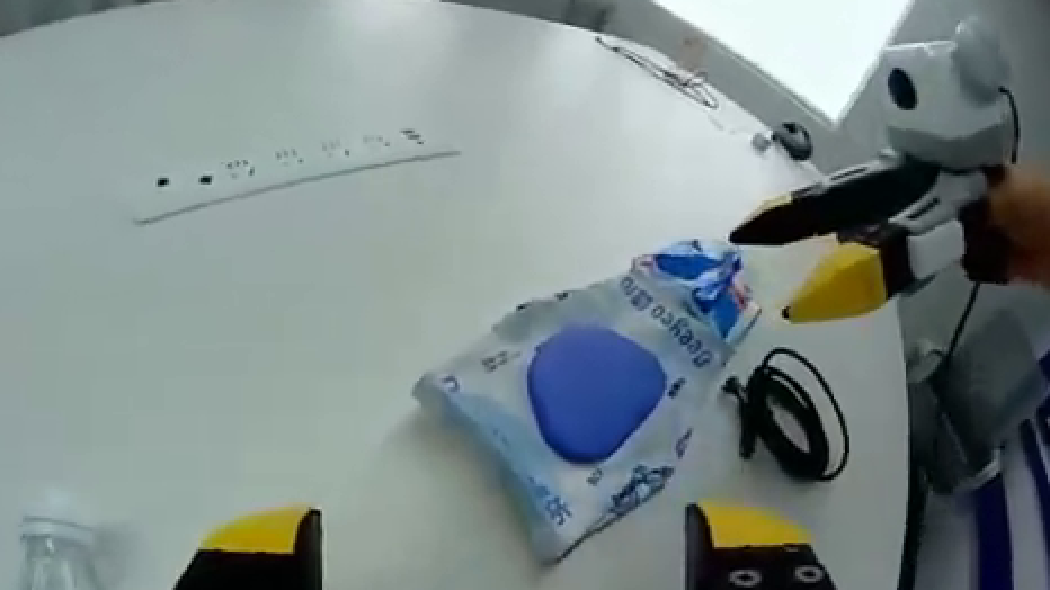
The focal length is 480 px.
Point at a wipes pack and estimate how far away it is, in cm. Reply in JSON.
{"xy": [584, 388], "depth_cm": 26.6}
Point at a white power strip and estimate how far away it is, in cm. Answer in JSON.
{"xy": [167, 194], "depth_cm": 26.0}
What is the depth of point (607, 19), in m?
2.257
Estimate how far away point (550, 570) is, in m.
0.195
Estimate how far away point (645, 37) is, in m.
2.169
